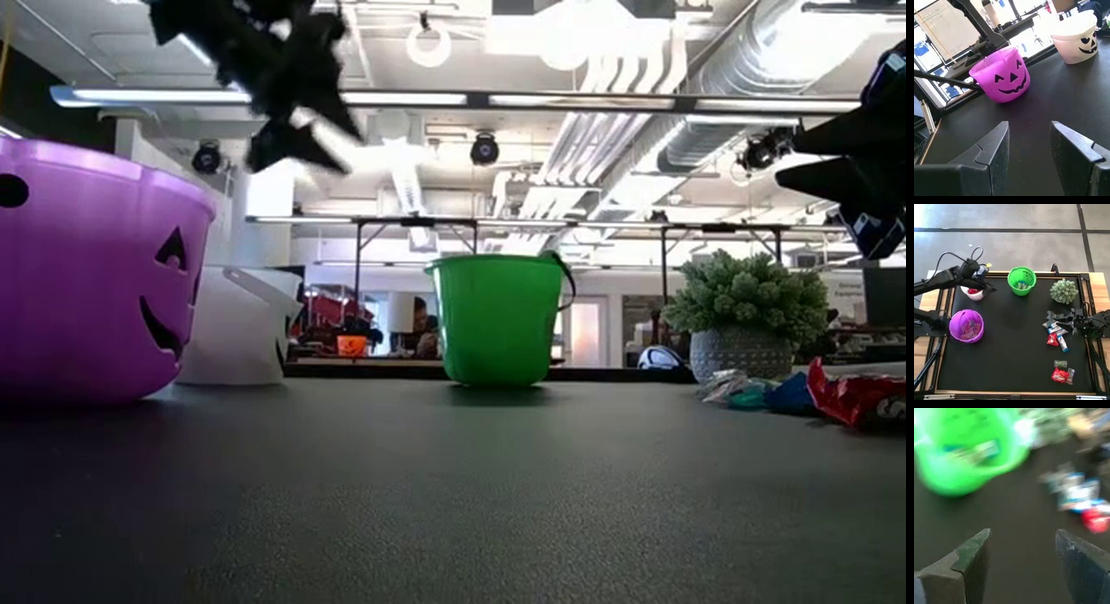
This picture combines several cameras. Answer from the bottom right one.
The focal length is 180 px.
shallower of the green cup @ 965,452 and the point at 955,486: The point at 955,486
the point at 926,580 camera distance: 3.4 cm
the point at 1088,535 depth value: 45.4 cm
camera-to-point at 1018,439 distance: 28.9 cm
